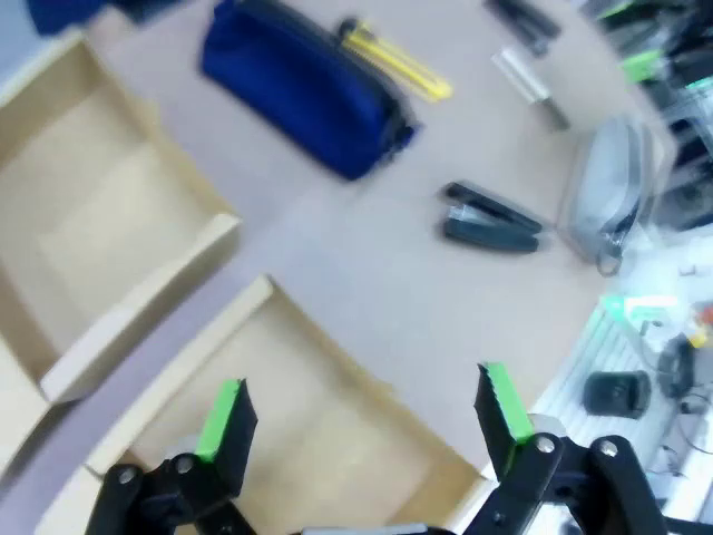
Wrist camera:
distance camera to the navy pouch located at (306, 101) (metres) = 0.330
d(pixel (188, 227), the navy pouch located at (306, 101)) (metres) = 0.150
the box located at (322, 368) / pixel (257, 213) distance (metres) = 0.145
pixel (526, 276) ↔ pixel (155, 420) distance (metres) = 0.393
